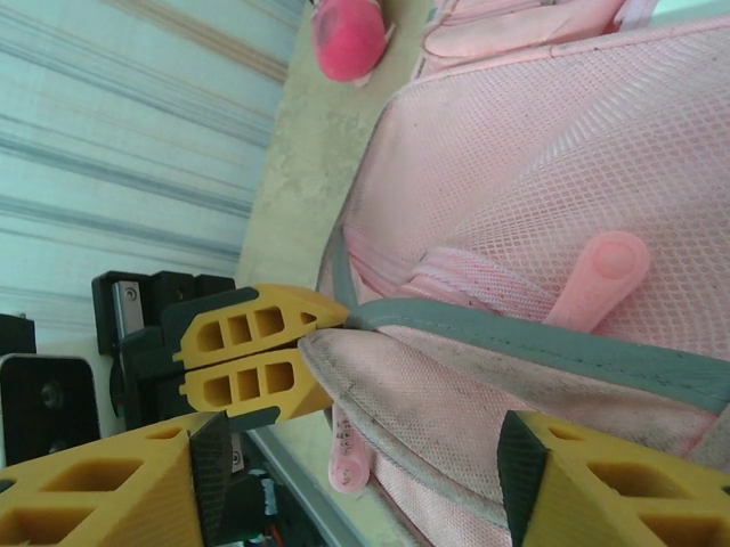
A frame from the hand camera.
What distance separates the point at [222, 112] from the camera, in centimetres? 65.5 centimetres
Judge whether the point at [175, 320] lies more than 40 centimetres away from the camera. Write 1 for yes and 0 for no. 0
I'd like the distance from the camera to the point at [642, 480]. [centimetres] 7.0 centimetres
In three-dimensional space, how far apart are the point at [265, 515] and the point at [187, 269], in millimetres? 388 millimetres
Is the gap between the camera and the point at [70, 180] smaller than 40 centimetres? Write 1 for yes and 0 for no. 0
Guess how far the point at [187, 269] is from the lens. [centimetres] 68.5 centimetres
